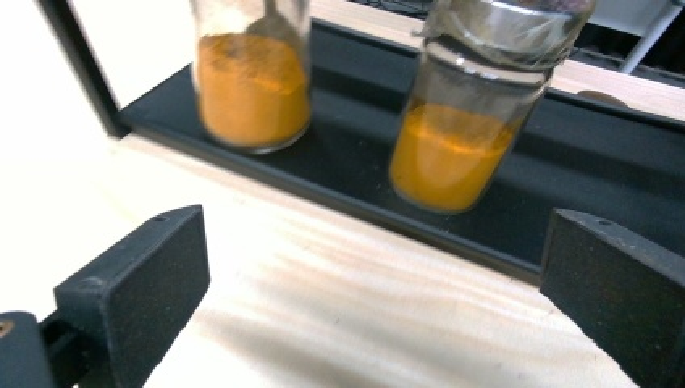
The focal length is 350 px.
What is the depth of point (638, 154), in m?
0.253
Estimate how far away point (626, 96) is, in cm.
33.7
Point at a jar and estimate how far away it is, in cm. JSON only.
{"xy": [251, 67], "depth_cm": 16.8}
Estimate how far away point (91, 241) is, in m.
0.170
